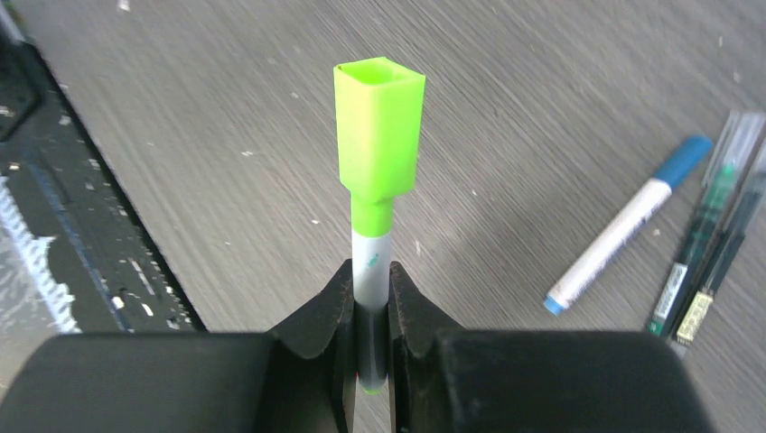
Q1. From the tips of the fingers, how far forward along the approach axis is the blue cap at [695, 148]?
A1. 3.1 inches

Q2. The blue cap at [695, 148] is to the right of the end effector, true?
A2. Yes

Q3. How far is the bright green cap at [384, 98] from where the picture was taken?
A3. 2.5 inches

